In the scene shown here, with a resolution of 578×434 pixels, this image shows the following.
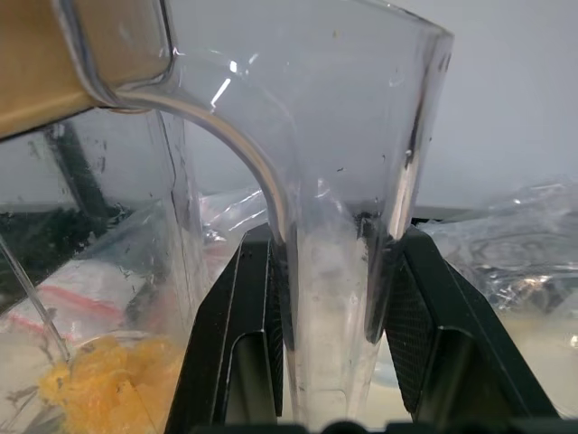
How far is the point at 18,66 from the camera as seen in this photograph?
6.2cm

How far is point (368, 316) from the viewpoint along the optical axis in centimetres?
7.7

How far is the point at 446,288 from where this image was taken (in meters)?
0.065

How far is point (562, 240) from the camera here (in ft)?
0.923

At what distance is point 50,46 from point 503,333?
0.313ft

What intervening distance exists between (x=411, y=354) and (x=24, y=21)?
0.093 meters

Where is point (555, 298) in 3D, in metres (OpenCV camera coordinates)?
(0.225, 0.068, 0.293)

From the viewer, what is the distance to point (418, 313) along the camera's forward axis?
6.5 cm

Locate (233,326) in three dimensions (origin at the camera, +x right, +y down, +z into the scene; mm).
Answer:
(-9, 19, 60)

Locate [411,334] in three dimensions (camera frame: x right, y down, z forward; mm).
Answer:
(24, 22, 66)

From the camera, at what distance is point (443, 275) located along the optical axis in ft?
0.218

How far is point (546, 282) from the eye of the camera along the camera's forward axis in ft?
0.960

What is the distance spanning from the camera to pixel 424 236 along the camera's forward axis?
74 millimetres

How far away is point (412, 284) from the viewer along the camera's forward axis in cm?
6.7
